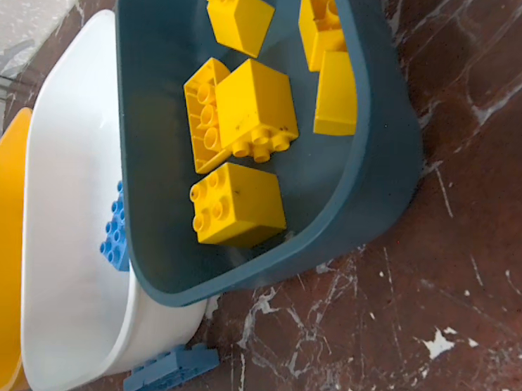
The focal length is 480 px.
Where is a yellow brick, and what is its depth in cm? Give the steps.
Pixel: (236, 198)
Edges: (194, 210), (281, 200)
Apparent size = √((281 - 194)² + (210 - 200)²) = 88 px
Real size ≈ 4.8 cm
Distance from the camera = focal length · real size / apparent size = 480 · 4.8 / 88 = 26.2 cm
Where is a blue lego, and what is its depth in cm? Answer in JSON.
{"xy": [180, 366], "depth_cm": 27.5}
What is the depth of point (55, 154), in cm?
42.7
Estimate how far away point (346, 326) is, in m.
0.232
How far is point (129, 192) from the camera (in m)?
0.270
